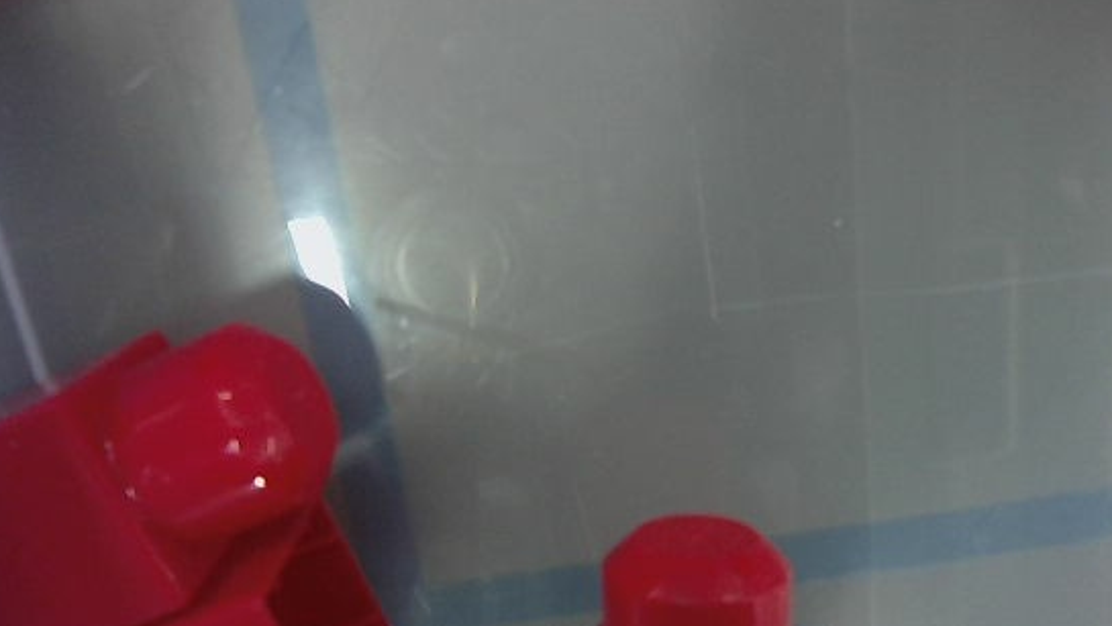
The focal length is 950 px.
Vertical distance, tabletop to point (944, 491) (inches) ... 0
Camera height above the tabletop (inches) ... 6
